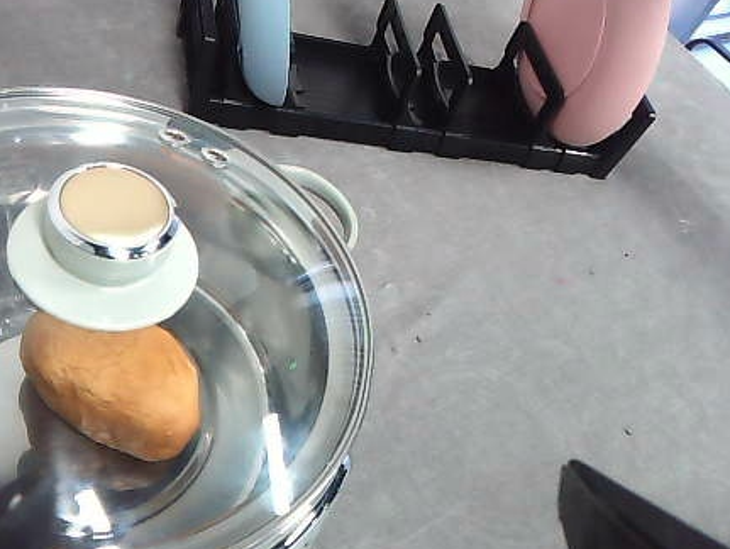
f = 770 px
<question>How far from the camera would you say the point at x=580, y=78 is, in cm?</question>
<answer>Approximately 67.4 centimetres.</answer>
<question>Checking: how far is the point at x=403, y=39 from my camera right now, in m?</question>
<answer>Approximately 0.672 metres.</answer>
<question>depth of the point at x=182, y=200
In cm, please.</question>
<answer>Approximately 39.0 centimetres.</answer>
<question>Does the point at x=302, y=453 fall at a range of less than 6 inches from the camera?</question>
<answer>No.</answer>
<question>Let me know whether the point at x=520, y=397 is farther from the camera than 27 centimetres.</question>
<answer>Yes.</answer>
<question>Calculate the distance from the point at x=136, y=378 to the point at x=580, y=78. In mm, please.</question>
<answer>Approximately 490 millimetres.</answer>
